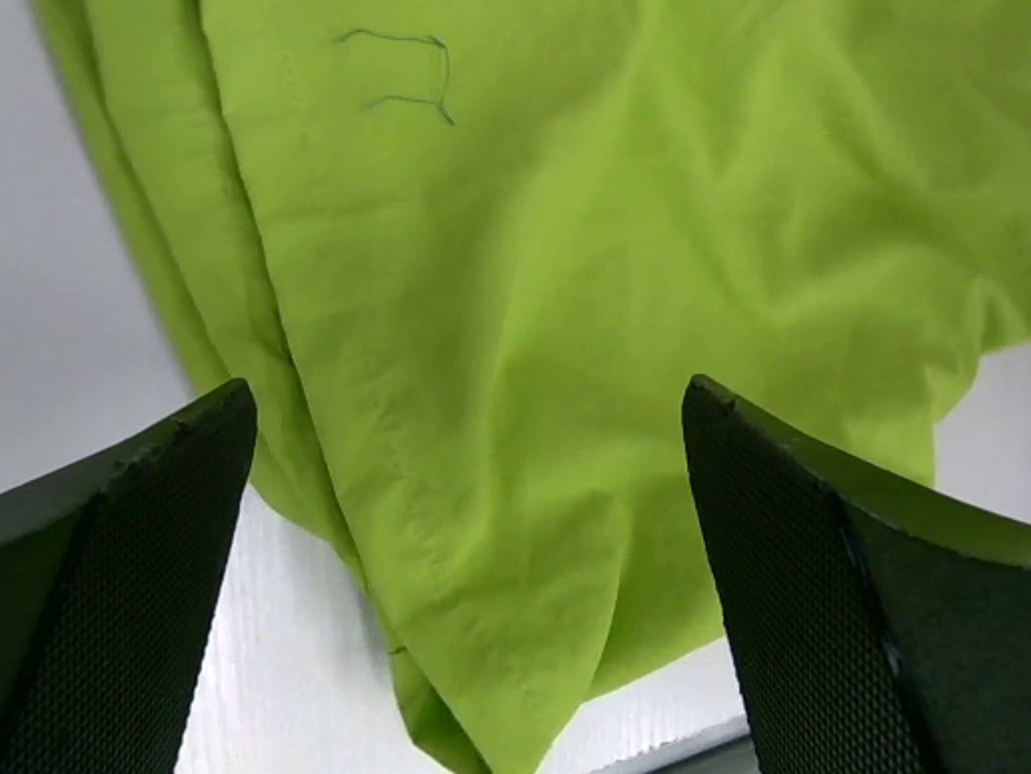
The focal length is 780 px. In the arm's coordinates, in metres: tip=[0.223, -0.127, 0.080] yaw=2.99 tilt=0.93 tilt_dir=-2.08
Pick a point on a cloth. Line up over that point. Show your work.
Cloth: pixel (762, 73)
Where the gripper would land: (367, 364)
Offset right in the image: about 0.141 m
Offset up in the image: about 0.090 m
Image right, in the arm's axes = (cos(yaw), sin(yaw)) = (cos(2.99), sin(2.99)) = (-0.989, 0.151)
Image up, in the arm's axes = (-sin(yaw), cos(yaw)) = (-0.151, -0.989)
Move = offset right * image right + offset up * image up = 0.141 * (-0.989, 0.151) + 0.090 * (-0.151, -0.989) = (-0.153, -0.068) m
New position = tip + move = (0.223, -0.127) + (-0.153, -0.068) = (0.070, -0.195) m
Distance to move = sqrt((-0.153)^2 + (-0.068)^2) = 0.167 m
Lined up before moving (within 0.02 m)? 0.167 >= 0.02, so no
